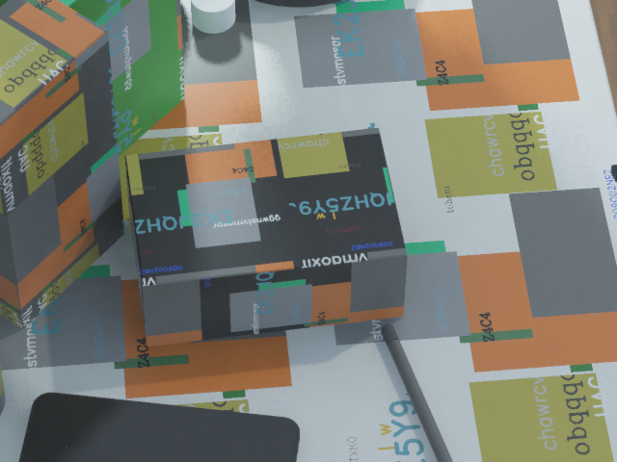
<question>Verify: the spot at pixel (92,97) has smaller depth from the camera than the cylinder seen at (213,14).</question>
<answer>Yep</answer>
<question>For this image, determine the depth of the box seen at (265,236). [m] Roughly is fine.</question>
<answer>1.5 meters</answer>
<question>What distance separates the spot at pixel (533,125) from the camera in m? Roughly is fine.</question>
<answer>1.6 meters</answer>
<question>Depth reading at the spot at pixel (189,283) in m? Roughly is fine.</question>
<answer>1.4 meters</answer>
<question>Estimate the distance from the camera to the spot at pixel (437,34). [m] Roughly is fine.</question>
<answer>1.6 meters</answer>
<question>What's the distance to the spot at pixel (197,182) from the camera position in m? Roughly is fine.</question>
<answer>1.5 meters</answer>
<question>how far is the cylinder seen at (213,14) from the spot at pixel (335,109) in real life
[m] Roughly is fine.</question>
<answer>0.1 meters</answer>
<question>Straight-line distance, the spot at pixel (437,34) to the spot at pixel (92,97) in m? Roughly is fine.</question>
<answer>0.3 meters</answer>
